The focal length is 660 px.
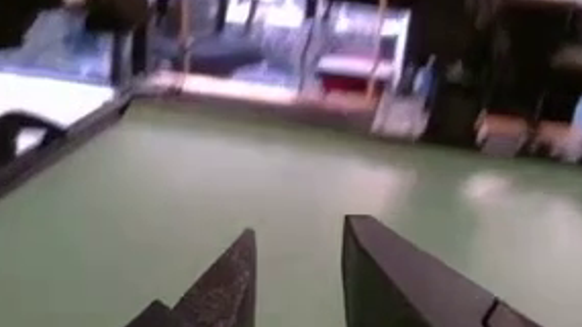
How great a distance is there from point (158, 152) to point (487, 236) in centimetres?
30.7

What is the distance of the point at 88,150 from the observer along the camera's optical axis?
62.7 centimetres

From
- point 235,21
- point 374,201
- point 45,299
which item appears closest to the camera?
point 45,299

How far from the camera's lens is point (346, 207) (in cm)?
57.0

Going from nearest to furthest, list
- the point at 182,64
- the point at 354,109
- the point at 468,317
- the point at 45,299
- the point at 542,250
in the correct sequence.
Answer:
the point at 468,317 < the point at 45,299 < the point at 542,250 < the point at 354,109 < the point at 182,64

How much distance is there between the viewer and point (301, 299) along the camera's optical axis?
0.435 meters

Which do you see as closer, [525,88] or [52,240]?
[52,240]

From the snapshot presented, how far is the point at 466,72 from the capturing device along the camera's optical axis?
26.80 inches

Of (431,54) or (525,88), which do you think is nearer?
(431,54)

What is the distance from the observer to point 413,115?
75.5 cm

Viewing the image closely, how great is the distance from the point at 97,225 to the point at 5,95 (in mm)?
3196

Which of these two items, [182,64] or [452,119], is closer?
[452,119]

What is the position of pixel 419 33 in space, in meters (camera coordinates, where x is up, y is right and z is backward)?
(0.129, 0.125, -0.663)

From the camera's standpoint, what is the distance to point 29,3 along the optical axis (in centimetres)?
26.2

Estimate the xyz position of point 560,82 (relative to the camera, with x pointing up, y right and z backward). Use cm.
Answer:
(11.6, 38.0, -97.9)

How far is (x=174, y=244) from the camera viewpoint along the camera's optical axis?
18.91 inches

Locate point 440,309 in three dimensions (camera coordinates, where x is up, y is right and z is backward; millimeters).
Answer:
(-15, 16, -73)

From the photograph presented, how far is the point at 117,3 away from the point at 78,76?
3.332 m

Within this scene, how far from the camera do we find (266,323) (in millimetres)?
404

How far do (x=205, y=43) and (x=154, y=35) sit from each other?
15.32 inches

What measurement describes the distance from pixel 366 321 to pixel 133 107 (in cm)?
70.1

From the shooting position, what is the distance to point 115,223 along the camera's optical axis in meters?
0.500

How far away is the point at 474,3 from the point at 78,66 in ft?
9.936
